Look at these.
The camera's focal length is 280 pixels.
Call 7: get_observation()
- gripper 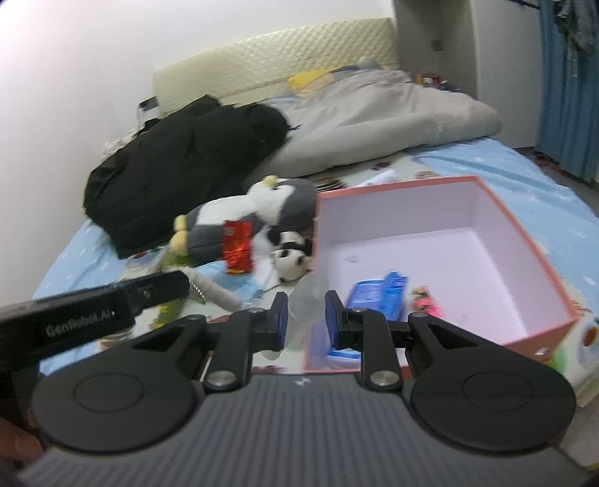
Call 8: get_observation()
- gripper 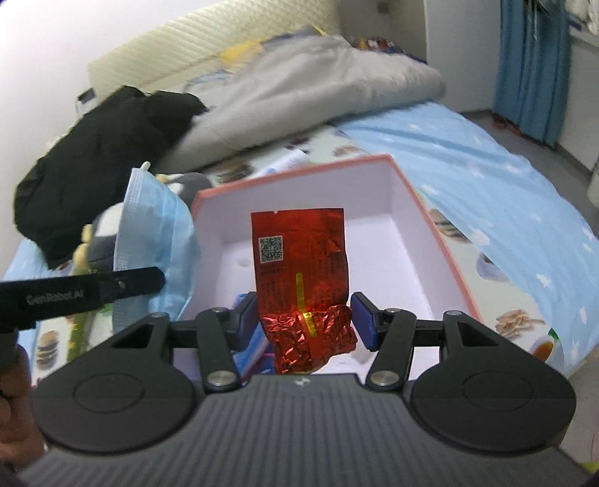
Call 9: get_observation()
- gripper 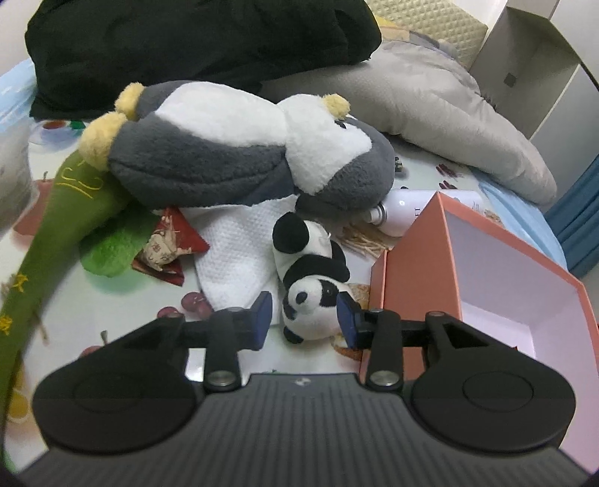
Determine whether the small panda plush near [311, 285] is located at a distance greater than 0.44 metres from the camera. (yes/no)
no
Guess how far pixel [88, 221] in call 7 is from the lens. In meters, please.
approx. 0.96 metres
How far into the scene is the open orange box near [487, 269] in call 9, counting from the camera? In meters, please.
approx. 0.26 metres
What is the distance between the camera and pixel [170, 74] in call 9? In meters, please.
approx. 0.29 metres
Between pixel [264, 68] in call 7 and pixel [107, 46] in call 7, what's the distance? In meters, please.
approx. 1.39 metres
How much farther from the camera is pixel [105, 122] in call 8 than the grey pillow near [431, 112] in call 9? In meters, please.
0.13 metres
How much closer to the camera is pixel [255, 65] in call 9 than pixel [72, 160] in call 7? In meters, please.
0.96 metres
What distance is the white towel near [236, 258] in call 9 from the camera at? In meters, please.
approx. 0.23 metres
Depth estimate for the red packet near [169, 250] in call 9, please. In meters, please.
approx. 0.20 metres
